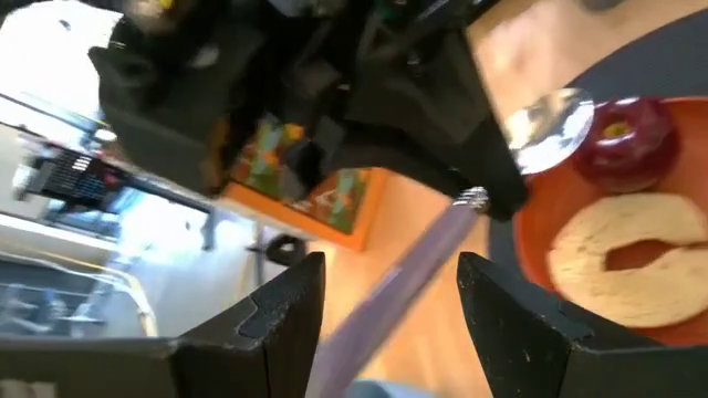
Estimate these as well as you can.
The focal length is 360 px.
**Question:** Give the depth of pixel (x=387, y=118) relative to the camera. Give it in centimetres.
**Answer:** approximately 12.9 centimetres

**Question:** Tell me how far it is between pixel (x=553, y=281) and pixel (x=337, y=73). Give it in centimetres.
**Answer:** approximately 26.5 centimetres

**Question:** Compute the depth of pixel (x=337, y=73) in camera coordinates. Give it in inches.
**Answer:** approximately 5.1 inches

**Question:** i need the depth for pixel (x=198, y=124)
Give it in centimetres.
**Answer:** approximately 10.0 centimetres

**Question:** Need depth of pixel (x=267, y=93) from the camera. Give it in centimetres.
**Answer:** approximately 13.6 centimetres

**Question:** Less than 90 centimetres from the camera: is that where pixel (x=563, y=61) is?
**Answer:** yes

